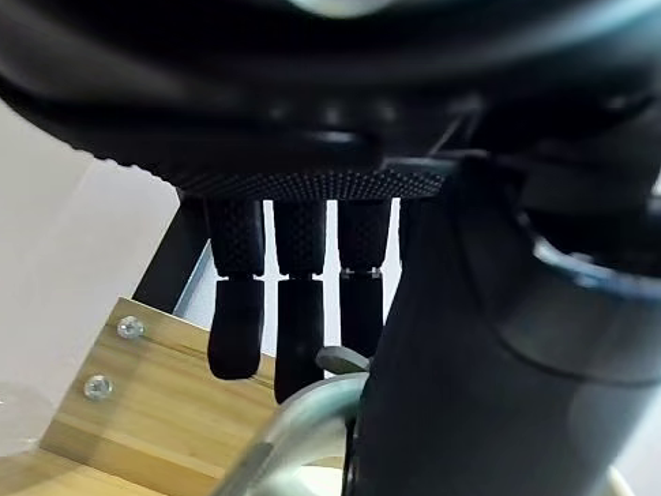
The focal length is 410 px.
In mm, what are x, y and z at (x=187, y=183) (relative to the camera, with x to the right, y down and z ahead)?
(-27, -12, 76)

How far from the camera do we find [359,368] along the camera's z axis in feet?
0.348

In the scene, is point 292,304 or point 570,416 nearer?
point 570,416

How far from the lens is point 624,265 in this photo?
0.045 metres

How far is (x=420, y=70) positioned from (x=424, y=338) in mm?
31

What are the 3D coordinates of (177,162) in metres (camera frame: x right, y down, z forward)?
(-0.024, -0.013, 0.065)

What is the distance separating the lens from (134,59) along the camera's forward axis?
4.5 cm

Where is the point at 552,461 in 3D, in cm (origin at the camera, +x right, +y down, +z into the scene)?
(2.3, 2.2, 4.0)

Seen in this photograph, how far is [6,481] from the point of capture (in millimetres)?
130

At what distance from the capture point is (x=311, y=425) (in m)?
0.091

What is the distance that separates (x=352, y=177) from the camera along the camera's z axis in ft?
0.237

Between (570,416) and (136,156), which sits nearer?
(570,416)

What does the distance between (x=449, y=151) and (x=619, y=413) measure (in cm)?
3.6

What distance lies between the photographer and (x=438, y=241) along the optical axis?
0.051m

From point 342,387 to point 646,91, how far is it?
0.237ft

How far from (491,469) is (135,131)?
61mm

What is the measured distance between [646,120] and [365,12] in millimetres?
33

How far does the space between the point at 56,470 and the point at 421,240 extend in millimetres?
179

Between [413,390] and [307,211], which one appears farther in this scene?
[307,211]

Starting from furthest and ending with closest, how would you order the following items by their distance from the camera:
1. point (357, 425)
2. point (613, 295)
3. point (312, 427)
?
point (312, 427)
point (357, 425)
point (613, 295)

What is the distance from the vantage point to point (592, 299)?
3.6 cm

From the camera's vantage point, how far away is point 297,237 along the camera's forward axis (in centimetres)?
12.7

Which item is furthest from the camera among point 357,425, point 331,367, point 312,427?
point 331,367
